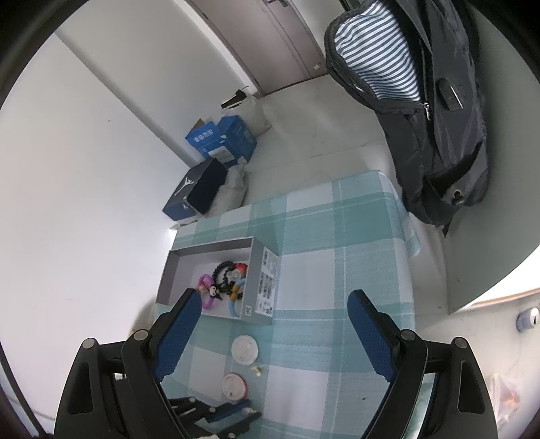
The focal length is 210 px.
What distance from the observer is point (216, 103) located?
1.474 metres

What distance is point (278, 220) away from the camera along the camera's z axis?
0.318m

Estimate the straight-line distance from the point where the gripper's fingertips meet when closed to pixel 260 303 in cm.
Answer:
11.0

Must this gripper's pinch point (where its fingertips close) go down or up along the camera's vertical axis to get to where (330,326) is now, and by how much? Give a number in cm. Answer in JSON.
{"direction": "down", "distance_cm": 6.3}

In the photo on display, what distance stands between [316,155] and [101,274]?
4.091 feet

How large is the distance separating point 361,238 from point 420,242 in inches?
19.32

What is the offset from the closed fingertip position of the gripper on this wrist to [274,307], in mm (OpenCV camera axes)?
(-2, 55, 122)

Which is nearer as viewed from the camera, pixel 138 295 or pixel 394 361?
pixel 394 361

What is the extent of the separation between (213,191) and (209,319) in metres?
0.845

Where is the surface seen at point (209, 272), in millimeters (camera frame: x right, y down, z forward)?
(-113, 64, 338)

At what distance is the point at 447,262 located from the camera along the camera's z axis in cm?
45.7

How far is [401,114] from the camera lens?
19.9 cm

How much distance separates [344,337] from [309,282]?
0.260ft

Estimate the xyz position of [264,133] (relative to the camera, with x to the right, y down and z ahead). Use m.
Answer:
(-0.080, -0.755, 1.431)

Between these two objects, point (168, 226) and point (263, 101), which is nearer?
point (168, 226)

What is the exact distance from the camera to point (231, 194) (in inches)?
40.36

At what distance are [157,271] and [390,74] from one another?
121.0 centimetres

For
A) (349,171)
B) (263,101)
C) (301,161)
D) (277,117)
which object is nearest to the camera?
(349,171)

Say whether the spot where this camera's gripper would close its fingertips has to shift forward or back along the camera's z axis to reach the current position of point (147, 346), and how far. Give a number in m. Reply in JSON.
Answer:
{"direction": "back", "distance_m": 0.067}

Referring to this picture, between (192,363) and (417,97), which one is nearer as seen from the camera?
(417,97)

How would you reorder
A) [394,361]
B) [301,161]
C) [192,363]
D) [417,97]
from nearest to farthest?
[394,361] < [417,97] < [192,363] < [301,161]

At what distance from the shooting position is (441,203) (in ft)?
0.728

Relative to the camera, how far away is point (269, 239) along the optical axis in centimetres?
31.0

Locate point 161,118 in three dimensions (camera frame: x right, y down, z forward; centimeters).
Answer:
(-73.3, -74.7, 104.7)

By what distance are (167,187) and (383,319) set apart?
125.2cm

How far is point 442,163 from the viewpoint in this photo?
0.206 metres

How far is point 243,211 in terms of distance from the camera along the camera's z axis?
1.209 feet
